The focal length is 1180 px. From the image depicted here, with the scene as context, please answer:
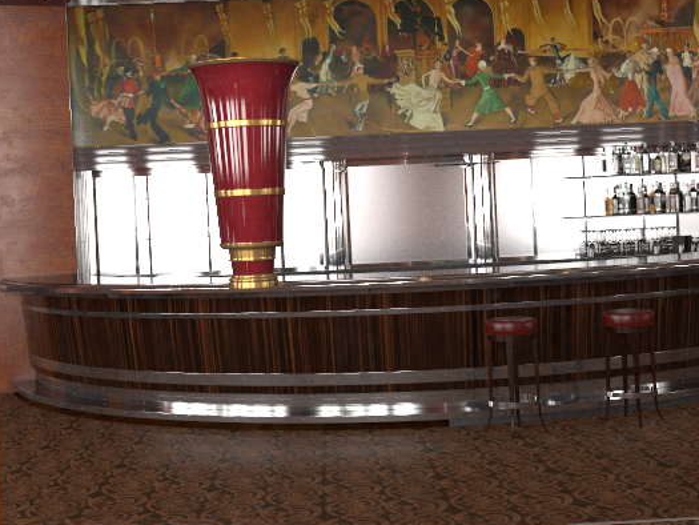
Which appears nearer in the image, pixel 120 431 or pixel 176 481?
pixel 176 481

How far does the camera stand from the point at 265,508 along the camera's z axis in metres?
6.16

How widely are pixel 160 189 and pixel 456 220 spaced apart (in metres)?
2.86

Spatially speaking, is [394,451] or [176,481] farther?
[394,451]

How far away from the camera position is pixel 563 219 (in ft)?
37.4

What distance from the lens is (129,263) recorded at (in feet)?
37.2

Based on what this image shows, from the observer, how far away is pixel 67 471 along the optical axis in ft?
24.0

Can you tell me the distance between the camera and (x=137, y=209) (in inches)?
445

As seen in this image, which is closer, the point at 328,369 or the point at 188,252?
the point at 328,369

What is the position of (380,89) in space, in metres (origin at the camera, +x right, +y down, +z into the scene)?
(0.29, -1.63, 11.10)

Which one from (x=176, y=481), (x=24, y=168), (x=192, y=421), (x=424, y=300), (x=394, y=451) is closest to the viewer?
(x=176, y=481)

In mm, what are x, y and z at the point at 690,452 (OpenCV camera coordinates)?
(2011, 1117, 7007)

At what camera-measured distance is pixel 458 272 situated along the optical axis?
27.2ft

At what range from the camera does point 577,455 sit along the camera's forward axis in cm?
708

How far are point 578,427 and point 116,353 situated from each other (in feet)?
11.7

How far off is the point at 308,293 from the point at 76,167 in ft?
12.2

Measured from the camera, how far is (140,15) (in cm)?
1103

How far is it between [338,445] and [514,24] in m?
5.10

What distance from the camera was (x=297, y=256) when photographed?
37.3 feet

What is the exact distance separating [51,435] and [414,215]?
4.28m

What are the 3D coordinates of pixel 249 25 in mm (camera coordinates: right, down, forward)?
(-941, -2228, 11050)

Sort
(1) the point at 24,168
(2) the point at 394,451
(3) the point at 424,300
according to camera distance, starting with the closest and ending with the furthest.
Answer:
1. (2) the point at 394,451
2. (3) the point at 424,300
3. (1) the point at 24,168

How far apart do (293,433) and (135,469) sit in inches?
51.7
